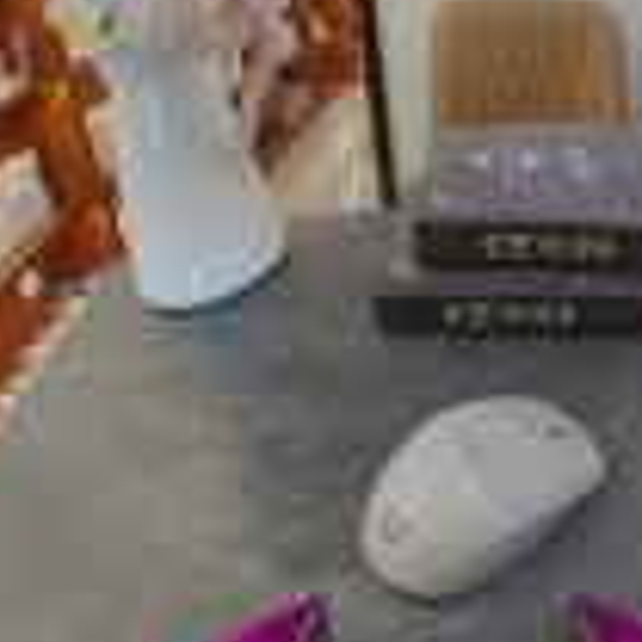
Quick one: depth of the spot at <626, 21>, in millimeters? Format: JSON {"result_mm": 962}
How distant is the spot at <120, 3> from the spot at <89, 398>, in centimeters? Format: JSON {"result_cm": 24.7}
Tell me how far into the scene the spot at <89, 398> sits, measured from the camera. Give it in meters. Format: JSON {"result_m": 0.341}
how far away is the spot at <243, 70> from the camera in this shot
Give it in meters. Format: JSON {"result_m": 2.750}
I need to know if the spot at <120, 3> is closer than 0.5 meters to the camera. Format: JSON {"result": true}
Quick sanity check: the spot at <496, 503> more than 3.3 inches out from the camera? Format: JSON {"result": true}
